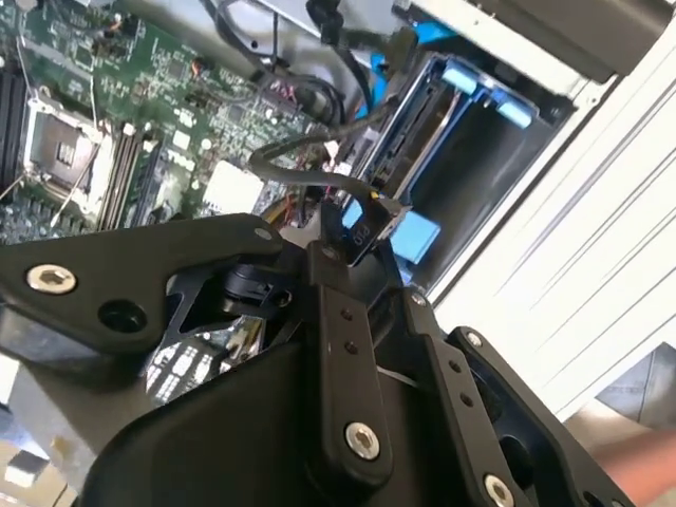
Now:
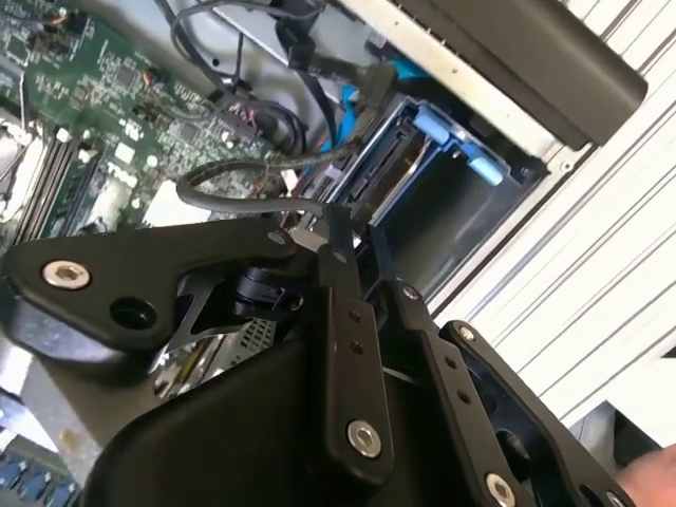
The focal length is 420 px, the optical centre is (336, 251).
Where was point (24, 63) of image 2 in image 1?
[90, 69]
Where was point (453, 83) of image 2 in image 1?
[476, 35]
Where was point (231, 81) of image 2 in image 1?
[270, 61]
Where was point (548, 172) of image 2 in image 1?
[575, 108]
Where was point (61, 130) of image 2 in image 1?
[127, 125]
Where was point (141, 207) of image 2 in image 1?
[200, 188]
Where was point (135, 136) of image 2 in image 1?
[189, 123]
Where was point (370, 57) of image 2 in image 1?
[396, 21]
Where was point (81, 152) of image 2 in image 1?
[145, 143]
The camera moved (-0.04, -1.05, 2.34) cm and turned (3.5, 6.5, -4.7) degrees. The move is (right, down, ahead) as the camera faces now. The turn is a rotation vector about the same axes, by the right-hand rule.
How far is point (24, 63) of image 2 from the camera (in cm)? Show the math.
In image 1: (90, 69)
Lens distortion: small
Without the rotation = (90, 69) rotated by (-3.5, -6.5, 4.7) degrees = (45, 64)
Disparity in x = 45 - 24 = 21 px
Pixels from centre = 45 - 336 = -291 px
Depth = (focal length · move right - pixels from centre · move ahead) / disparity = (420 · (-0.04) - (-291) · 2.34) / 21 = (-16.8 - (-680.94)) / 21 = 664.14 / 21 = 31.6 cm
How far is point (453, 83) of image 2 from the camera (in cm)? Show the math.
In image 1: (476, 35)
Lens distortion: small
Without the rotation = (476, 35) rotated by (-3.5, -6.5, 4.7) degrees = (437, 82)
Disparity in x = 437 - 453 = -16 px
Pixels from centre = 437 - 336 = 101 px
Depth = (focal length · move right - pixels from centre · move ahead) / disparity = (420 · (-0.04) - 101 · 2.34) / (-16) = (-16.8 - 236.34) / (-16) = -253.14 / (-16) = 15.8 cm
